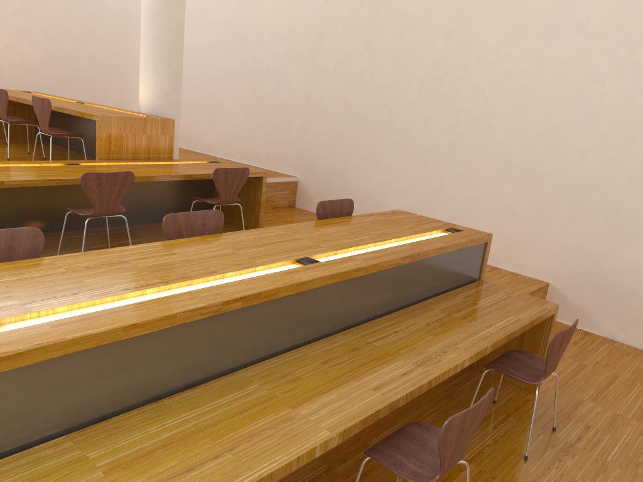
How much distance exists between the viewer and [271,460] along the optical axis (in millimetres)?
1675

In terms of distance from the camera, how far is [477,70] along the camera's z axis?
5.12 m

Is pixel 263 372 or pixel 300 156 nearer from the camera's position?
pixel 263 372

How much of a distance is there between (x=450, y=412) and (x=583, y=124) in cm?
275

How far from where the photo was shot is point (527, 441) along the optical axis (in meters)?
2.84

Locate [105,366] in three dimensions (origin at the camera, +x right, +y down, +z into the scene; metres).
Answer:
(-0.68, 0.39, 1.74)

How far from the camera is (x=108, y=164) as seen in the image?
4.65 metres

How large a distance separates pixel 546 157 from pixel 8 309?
432 centimetres

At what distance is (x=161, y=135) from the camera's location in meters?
5.26

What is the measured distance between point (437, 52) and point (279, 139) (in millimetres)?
2339

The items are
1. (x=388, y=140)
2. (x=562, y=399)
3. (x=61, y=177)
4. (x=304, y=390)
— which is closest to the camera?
(x=304, y=390)

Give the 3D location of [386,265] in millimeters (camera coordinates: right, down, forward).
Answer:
(328, 122, 2808)

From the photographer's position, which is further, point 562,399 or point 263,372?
point 562,399

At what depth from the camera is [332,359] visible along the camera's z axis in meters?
2.37

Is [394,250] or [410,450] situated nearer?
[410,450]

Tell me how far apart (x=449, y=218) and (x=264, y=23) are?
3425 millimetres

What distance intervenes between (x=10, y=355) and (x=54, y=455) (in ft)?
1.07

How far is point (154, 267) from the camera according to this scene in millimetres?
2296

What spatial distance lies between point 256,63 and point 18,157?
2.97 meters

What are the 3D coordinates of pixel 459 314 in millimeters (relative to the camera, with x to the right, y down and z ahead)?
(762, 403, 3065)

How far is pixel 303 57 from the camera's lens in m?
6.50

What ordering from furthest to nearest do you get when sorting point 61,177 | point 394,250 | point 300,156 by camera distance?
1. point 300,156
2. point 61,177
3. point 394,250

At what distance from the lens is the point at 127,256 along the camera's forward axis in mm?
2399
